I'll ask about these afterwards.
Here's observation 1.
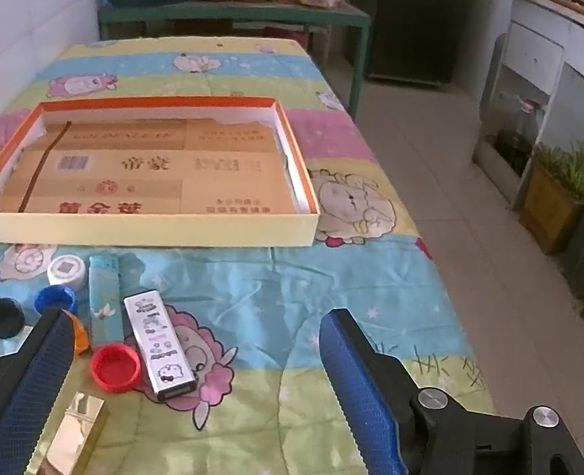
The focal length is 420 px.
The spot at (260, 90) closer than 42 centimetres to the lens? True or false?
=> False
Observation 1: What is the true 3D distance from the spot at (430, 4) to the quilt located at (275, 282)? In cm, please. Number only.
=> 221.8
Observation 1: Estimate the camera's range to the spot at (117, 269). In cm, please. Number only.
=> 28.8
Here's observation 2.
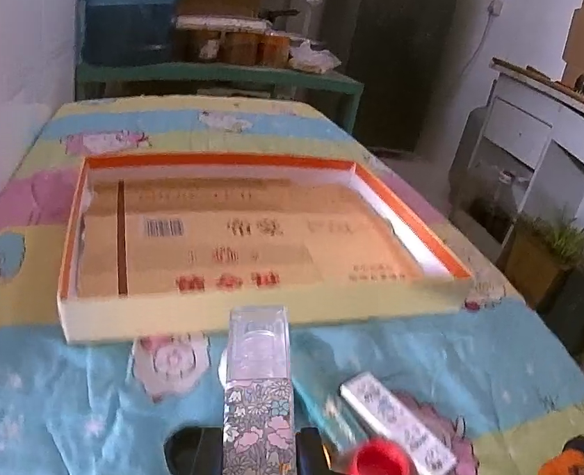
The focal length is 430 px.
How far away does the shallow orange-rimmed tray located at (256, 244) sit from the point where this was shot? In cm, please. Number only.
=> 35.0
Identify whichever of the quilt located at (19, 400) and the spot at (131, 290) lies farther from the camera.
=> spot at (131, 290)
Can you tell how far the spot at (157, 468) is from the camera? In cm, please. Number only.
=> 17.2
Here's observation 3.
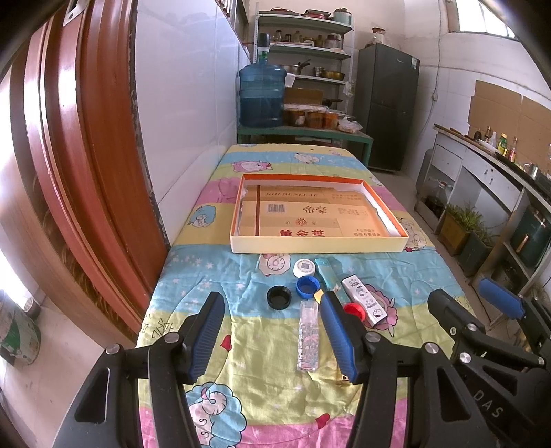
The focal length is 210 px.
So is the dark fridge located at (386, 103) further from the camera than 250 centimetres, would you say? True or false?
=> False
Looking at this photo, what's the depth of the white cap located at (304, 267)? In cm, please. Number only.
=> 28.7
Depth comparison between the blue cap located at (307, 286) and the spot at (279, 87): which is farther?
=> spot at (279, 87)
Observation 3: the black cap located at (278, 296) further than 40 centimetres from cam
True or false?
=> False
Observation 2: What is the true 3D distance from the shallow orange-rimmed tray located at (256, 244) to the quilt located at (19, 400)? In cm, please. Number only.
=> 21.8
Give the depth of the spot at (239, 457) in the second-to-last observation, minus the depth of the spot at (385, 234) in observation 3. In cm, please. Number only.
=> -27.0
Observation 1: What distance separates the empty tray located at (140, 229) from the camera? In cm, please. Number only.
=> 30.4
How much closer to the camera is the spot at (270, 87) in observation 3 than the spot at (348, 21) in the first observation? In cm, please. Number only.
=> 18.1
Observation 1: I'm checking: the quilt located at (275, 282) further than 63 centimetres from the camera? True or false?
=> False
